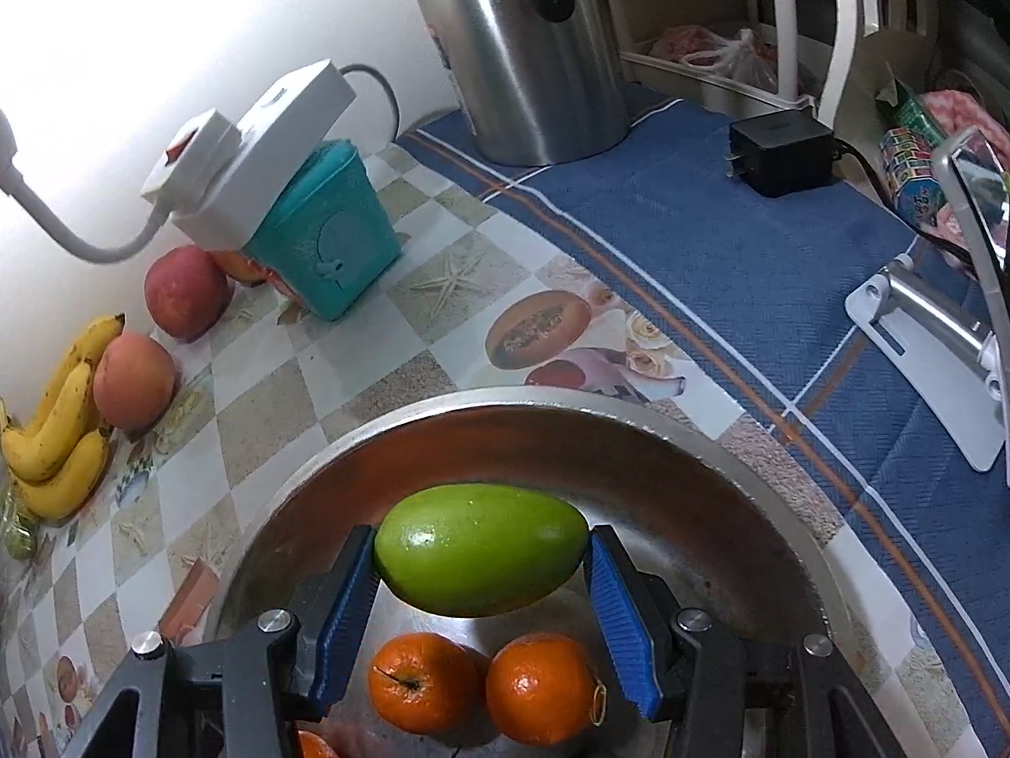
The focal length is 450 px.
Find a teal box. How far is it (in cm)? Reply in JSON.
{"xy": [328, 239], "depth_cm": 22.1}
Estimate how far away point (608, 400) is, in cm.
14.4
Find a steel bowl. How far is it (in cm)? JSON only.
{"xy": [693, 516], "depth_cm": 13.4}
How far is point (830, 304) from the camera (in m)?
0.165
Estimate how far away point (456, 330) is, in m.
0.223
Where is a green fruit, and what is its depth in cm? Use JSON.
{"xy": [453, 548], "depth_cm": 10.4}
